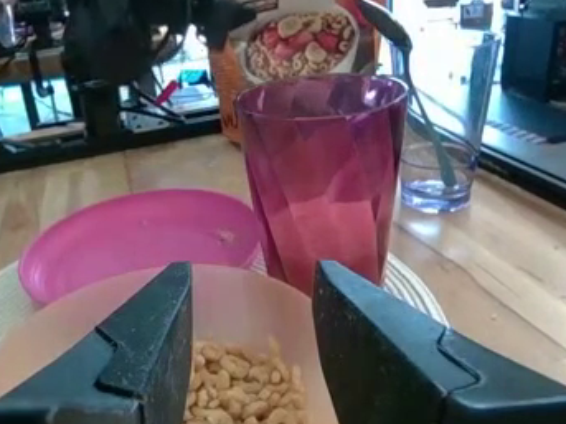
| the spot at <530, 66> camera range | 346.9 cm |
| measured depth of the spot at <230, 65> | 63.1 cm |
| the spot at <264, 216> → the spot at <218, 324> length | 6.7 cm |
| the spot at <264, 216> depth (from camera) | 29.8 cm |
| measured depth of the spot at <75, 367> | 6.3 cm |
